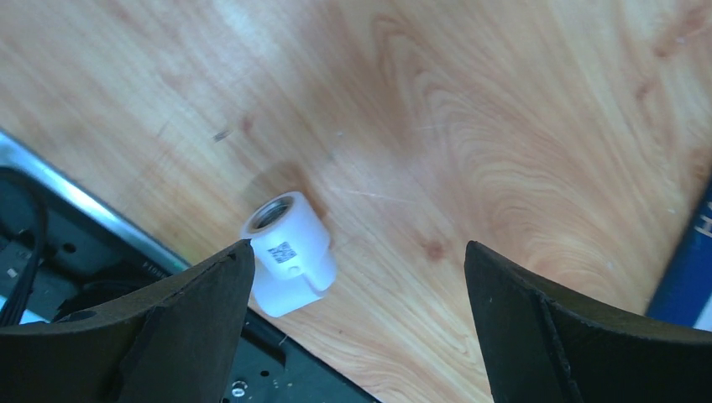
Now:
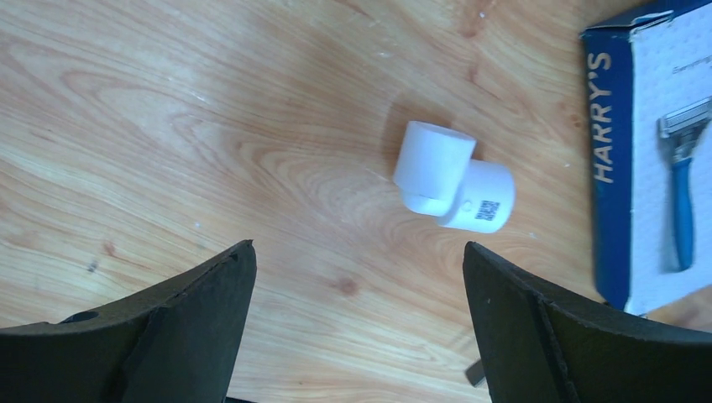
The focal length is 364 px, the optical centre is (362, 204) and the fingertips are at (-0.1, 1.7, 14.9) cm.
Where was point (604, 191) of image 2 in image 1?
[701, 244]
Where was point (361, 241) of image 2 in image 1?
[470, 210]
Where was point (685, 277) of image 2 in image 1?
out of view
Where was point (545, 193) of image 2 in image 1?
[640, 229]
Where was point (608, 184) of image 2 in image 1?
[708, 238]
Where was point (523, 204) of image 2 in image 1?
[618, 231]
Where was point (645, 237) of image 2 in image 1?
out of view
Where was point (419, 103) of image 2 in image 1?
[587, 99]
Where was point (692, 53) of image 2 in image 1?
out of view
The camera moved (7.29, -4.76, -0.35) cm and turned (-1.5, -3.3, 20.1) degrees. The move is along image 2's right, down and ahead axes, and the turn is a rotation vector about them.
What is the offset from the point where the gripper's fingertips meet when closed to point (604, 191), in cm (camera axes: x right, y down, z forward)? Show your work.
In image 1: (701, 244)
Lens distortion: small
Without the rotation = (701, 244) rotated by (1.5, 3.3, -20.1) degrees = (734, 107)
Disparity in x = 734 − 604 = 130 px
Pixels from centre = 734 − 362 = 372 px
Depth = (focal length × move right − pixels from centre × move ahead) / disparity = (364 × 7.29 − 372 × (-0.35)) / 130 = (2653.56 − (-130.2)) / 130 = 2783.76 / 130 = 21.4 cm
Right of the camera ≈ 14.4 cm
Down from the camera ≈ -0.8 cm
From the fingertips = (right, down, depth) − fingertips = (14.4, -0.8, 21.4) − (-0.1, 1.7, 14.9) = (14.5, -2.5, 6.5) cm
Between the fingers? no
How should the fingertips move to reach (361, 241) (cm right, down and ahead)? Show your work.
In image 1: (470, 210)
Lens distortion: small
Without the rotation = (470, 210) rotated by (1.5, 3.3, -20.1) degrees = (487, 159)
Disparity in x = 487 − 361 = 126 px
Pixels from centre = 487 − 362 = 125 px
Depth = (focal length × move right − pixels from centre × move ahead) / disparity = (364 × 7.29 − 125 × (-0.35)) / 126 = (2653.56 − (-43.75)) / 126 = 2697.31 / 126 = 21.4 cm
Right of the camera = (x − centre x) × depth / focal length = (361 − 362) × 21.4 / 364 = -0.1 cm
Down from the camera = (y − centre y) × depth / focal length = (241 − 204) × 21.4 / 364 = 2.2 cm
From the fingertips = (right, down, depth) − fingertips = (-0.1, 2.2, 21.4) − (-0.1, 1.7, 14.9) = (0.0, 0.5, 6.5) cm
Between the fingers? no
